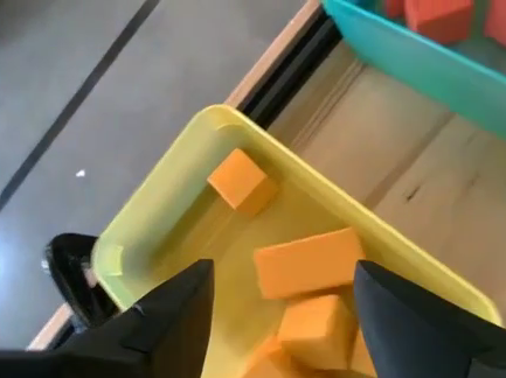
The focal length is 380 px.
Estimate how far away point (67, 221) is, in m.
1.505
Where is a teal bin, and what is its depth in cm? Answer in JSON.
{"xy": [457, 74], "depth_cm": 18.3}
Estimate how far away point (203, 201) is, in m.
0.271
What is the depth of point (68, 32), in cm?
177.2
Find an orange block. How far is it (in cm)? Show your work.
Position in the image: (304, 266)
Opposite edges: (258, 276), (362, 253)
Size in pixels = sqrt((362 - 258)^2 + (276 - 253)^2) = 107 px
Actual size: about 5.9 cm
Distance = focal length * actual size / size in pixels = 380 * 5.9 / 107 = 21.0 cm
